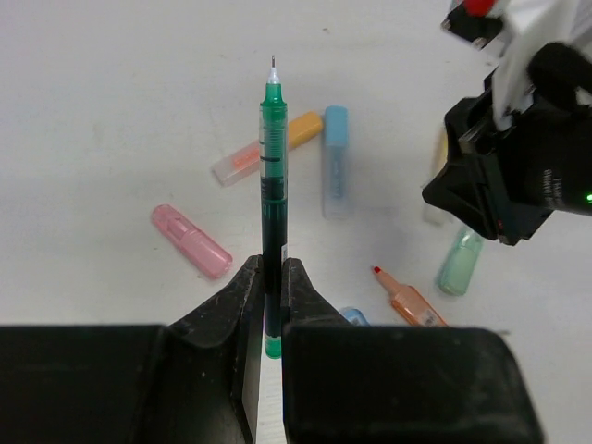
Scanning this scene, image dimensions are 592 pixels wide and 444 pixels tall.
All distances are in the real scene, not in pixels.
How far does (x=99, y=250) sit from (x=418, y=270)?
301 mm

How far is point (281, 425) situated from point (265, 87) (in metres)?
0.326

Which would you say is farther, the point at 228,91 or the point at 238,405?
the point at 228,91

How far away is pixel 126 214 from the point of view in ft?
1.083

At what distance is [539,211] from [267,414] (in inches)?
10.19

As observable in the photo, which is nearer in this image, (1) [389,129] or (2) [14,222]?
(2) [14,222]

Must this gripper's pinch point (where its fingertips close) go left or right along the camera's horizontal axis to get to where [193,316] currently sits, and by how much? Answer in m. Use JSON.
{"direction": "left", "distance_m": 0.017}

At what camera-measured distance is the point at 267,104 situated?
4.61 inches

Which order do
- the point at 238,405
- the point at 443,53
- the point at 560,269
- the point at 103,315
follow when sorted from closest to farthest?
the point at 238,405
the point at 103,315
the point at 560,269
the point at 443,53

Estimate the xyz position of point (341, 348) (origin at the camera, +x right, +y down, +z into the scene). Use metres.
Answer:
(0.005, 0.011, 0.032)

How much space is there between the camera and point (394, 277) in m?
0.355

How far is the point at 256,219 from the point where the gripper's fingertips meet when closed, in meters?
0.202

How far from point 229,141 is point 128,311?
0.184m

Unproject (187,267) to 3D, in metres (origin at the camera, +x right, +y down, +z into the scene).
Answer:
(-0.092, 0.038, 0.327)

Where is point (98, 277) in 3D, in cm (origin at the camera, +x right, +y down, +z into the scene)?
(-16.5, 4.6, 31.3)

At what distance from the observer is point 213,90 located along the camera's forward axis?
0.374 m

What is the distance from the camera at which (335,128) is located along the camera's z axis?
0.367 m

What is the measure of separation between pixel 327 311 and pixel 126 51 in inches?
15.25

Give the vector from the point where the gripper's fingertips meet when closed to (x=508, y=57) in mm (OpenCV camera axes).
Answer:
(114, -100, 28)

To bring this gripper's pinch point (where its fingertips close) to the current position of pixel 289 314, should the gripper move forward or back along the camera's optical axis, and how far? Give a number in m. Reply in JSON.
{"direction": "back", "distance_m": 0.063}

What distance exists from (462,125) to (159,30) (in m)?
0.329

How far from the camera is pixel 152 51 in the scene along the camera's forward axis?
374 millimetres

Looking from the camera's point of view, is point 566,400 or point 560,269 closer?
point 566,400

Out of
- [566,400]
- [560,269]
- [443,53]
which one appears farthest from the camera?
[443,53]

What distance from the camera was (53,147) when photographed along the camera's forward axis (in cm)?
33.4

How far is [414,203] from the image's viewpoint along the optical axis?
1.241 ft

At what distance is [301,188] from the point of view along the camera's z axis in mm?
363
